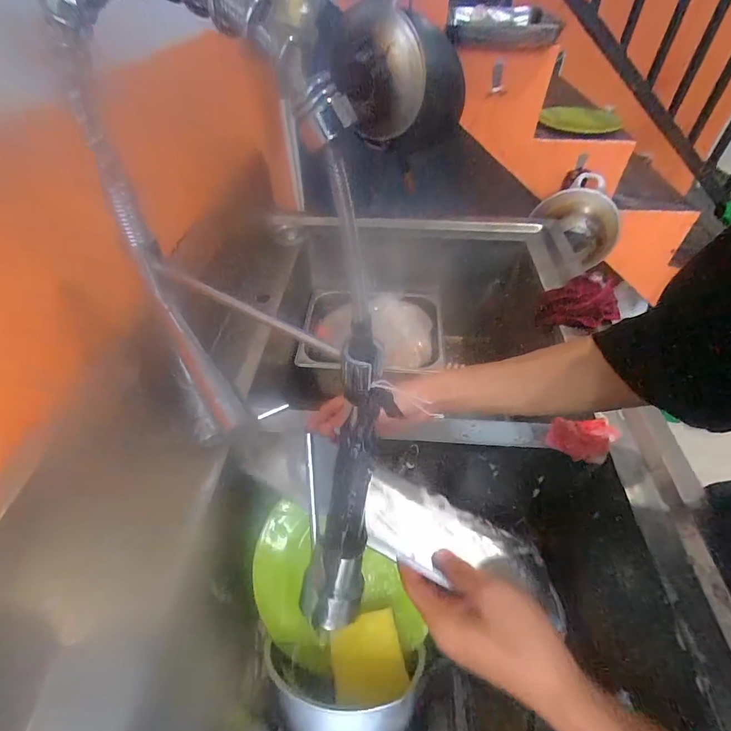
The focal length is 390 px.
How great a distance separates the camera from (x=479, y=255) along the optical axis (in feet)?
3.057

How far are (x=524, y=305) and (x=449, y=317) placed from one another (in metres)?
0.200

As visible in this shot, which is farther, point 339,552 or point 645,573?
point 645,573

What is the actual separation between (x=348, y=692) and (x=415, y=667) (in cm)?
8.2

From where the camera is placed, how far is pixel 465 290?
99.4 centimetres

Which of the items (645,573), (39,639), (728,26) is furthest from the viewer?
(728,26)

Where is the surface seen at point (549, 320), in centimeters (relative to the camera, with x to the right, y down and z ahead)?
(33.3, -8.2, 70.3)

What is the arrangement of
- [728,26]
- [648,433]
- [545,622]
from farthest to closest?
[728,26]
[648,433]
[545,622]

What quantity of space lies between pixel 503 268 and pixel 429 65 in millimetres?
813

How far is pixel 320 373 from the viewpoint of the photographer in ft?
2.775

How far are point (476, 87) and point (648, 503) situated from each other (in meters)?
1.066

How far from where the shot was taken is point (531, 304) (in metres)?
1.036

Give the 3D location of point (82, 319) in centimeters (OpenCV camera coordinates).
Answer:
(-28.9, -4.7, 39.6)

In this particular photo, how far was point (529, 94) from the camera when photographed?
3.577 ft

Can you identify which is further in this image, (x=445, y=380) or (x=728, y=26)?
(x=728, y=26)

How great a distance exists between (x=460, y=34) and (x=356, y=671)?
1639mm

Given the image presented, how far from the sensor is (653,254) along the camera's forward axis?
1.360m

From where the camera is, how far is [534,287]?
99.8 centimetres

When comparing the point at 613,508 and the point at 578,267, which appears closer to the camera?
the point at 613,508

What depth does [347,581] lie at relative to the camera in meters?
0.293

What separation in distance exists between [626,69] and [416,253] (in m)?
0.754

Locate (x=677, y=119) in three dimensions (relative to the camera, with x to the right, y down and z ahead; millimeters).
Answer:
(911, -719, 1134)

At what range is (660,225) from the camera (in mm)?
1317
